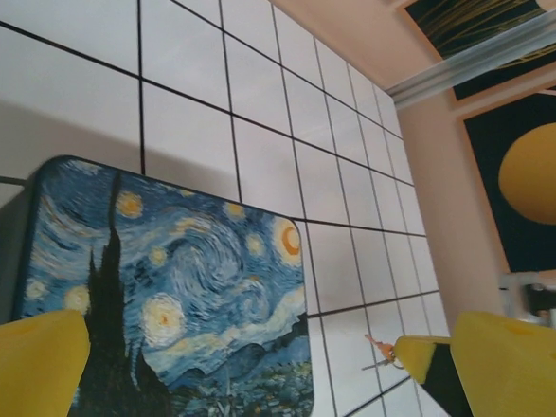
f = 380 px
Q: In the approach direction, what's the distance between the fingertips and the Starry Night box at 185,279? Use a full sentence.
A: Along the gripper's pointing direction, the Starry Night box at 185,279 lies ahead of the fingertips by 7.7 centimetres.
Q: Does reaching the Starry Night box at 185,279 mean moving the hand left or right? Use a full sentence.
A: Compared with the jaws, the Starry Night box at 185,279 is off to the left.
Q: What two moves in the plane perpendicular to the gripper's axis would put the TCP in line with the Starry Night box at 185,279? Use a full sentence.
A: To line the gripper up with the Starry Night box at 185,279 in its own frame, it should move 4.1 centimetres left and 4.8 centimetres down.
